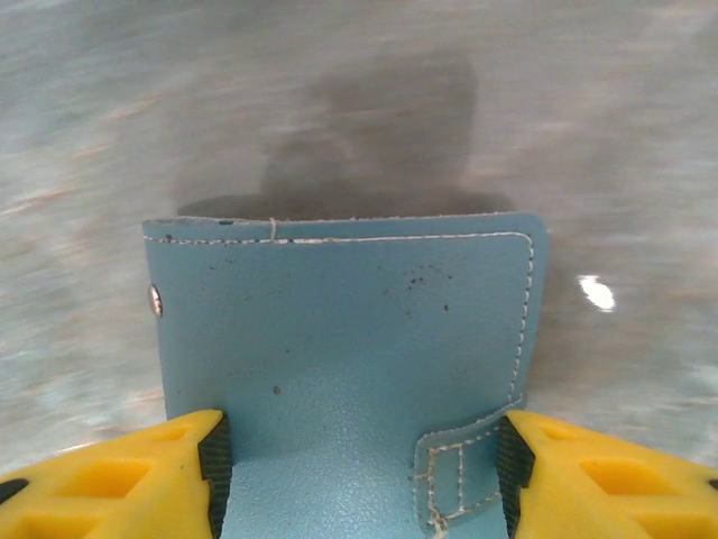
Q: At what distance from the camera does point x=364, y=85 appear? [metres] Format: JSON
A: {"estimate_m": 0.084}
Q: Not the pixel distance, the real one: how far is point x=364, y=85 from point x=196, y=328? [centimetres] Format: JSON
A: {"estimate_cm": 5.6}
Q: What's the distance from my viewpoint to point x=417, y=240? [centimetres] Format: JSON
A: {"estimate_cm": 7.7}
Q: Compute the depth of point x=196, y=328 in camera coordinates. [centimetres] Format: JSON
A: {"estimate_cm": 8.2}
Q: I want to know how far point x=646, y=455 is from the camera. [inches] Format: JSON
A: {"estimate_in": 2.8}
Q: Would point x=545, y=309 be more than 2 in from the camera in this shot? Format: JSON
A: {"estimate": true}
